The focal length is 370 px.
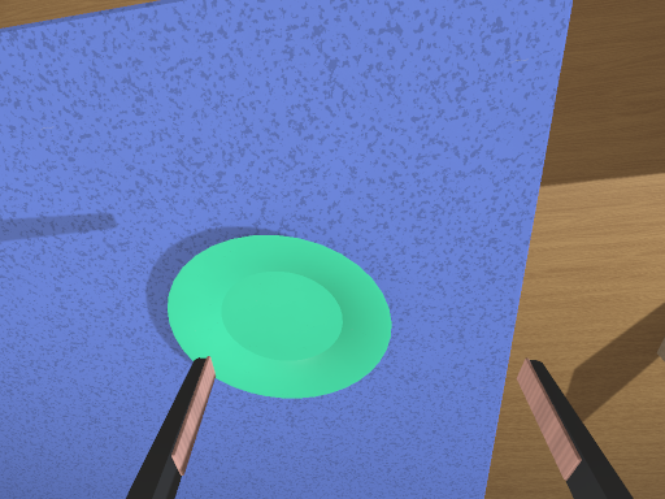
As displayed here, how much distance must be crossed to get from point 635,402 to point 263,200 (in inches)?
92.06

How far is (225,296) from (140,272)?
0.215 feet

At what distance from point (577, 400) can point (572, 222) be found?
41.97 inches

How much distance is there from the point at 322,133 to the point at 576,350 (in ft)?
6.103

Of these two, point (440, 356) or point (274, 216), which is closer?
point (274, 216)

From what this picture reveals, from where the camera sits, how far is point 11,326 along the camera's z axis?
31.7cm

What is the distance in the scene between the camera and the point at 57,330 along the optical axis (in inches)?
12.51

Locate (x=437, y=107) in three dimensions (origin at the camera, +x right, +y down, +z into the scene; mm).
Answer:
(58, -80, 207)

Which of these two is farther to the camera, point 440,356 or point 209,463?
point 209,463

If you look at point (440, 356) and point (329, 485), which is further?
point (329, 485)

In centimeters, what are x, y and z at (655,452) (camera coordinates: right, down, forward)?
(179.3, 112.9, 205.5)

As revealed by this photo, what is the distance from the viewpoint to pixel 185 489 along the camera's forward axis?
1.540 feet

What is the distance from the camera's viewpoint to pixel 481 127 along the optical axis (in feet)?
0.696

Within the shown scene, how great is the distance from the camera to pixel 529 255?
1.376m

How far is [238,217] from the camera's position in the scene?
0.250 m

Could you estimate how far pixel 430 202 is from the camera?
9.40 inches

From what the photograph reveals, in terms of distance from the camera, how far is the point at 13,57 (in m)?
0.201
